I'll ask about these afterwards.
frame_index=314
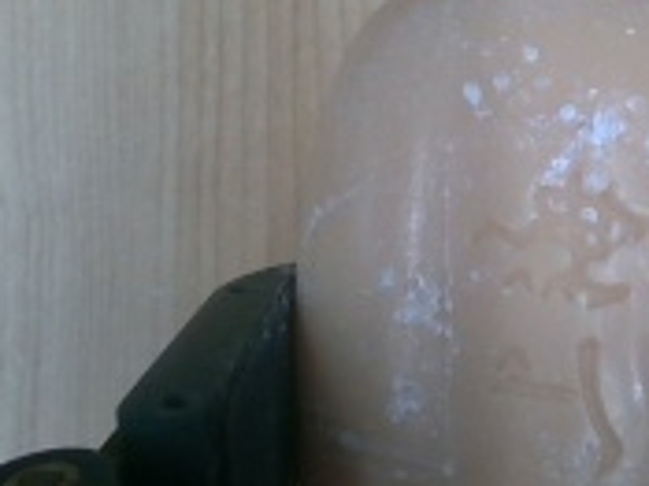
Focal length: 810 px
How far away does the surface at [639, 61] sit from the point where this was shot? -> 79mm.
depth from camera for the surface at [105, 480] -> 69mm.
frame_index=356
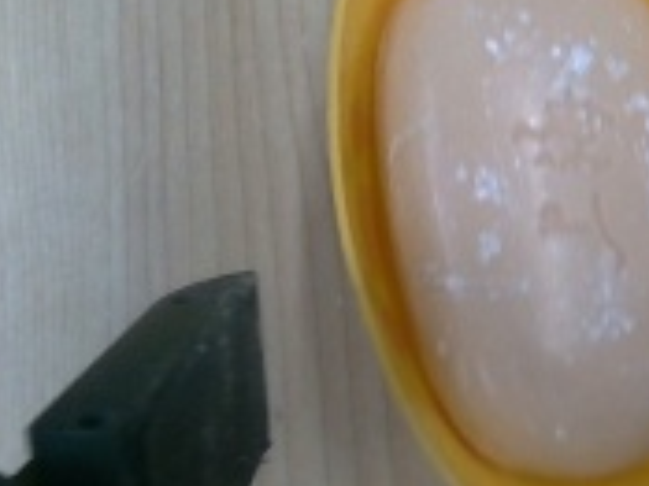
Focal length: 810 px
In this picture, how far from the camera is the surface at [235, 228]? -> 185mm.
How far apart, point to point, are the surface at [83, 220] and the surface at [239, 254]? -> 35mm.
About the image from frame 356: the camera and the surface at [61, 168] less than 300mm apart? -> Yep.
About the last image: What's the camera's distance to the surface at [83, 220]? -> 190mm.
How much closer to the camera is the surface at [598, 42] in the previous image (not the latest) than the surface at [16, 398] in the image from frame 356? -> 106mm.
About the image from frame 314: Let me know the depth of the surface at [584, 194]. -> 74mm.
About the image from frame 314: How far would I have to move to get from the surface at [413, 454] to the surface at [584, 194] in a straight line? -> 30mm.
